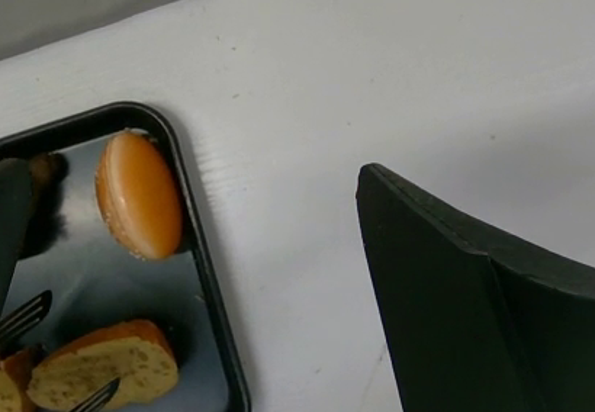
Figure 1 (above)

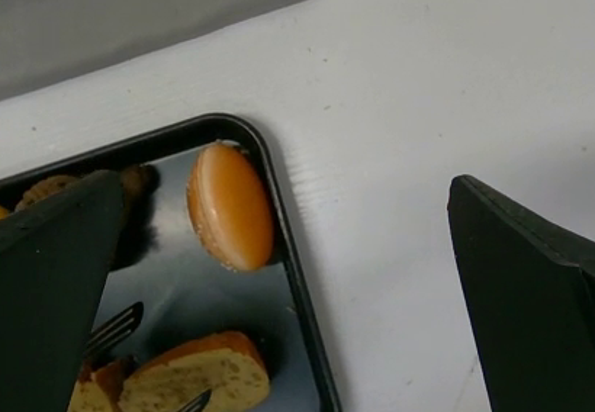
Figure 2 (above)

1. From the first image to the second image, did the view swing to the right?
no
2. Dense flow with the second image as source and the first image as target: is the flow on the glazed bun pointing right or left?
left
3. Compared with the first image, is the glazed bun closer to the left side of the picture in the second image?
no
